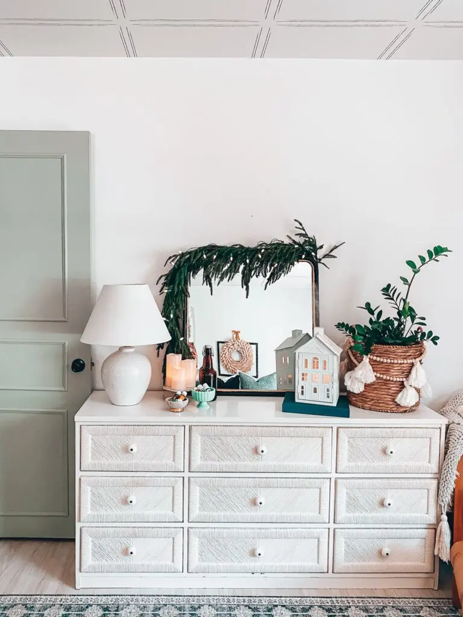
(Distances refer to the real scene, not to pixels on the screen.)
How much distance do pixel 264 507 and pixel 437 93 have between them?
207 centimetres

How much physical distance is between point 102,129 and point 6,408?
1.42m

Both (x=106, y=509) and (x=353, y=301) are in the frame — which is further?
(x=353, y=301)

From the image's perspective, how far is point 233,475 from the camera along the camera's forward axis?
2.06m

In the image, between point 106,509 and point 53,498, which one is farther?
point 53,498

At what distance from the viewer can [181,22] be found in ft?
6.58

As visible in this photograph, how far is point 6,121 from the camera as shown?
236cm

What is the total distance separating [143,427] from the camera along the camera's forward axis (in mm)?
2041

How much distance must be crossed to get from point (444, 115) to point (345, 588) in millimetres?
2202

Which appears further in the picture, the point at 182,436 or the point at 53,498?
the point at 53,498

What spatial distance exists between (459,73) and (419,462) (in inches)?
71.5

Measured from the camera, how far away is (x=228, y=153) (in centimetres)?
239

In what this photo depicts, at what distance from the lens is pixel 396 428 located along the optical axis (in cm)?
207

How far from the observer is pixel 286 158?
2389 mm

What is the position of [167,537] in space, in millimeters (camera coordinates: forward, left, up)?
(2064, 265, -952)

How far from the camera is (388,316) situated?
2426 millimetres

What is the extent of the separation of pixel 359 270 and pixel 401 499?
41.2 inches

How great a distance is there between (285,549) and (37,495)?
123 cm

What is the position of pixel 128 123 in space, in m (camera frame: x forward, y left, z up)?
(2.37, 0.49, 0.89)

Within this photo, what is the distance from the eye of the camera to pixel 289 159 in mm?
2391

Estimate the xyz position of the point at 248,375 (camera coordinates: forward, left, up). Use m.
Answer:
(2.39, -0.08, -0.32)
